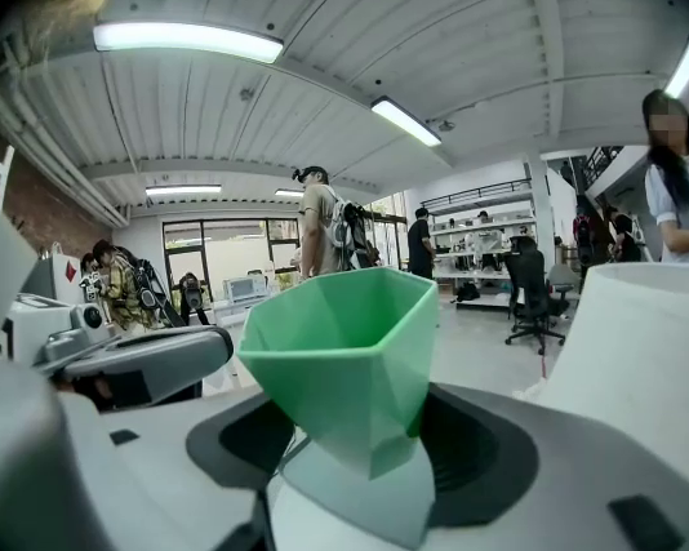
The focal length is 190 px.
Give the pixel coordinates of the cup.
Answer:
(347, 354)

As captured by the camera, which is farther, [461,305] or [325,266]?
[461,305]

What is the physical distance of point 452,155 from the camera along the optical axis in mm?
3165

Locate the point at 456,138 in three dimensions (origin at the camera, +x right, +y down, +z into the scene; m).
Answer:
(1.809, -2.287, 2.588)

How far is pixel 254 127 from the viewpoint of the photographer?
6.817 ft

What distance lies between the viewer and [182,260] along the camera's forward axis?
400.9 centimetres

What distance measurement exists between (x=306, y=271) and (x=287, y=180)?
2.980m

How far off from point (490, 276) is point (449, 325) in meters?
1.132

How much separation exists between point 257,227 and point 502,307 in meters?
5.975

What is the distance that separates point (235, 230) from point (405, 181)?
4468 mm

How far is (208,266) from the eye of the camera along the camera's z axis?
14.313 feet

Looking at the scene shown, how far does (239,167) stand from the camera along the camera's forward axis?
110.37 inches

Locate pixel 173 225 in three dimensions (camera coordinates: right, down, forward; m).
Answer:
(-4.157, -1.275, 3.837)

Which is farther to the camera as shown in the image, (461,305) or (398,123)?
(461,305)

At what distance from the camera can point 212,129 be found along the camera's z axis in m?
1.892

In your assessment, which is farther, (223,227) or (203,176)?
(223,227)

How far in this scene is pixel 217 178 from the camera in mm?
3154

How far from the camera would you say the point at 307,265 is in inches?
51.07
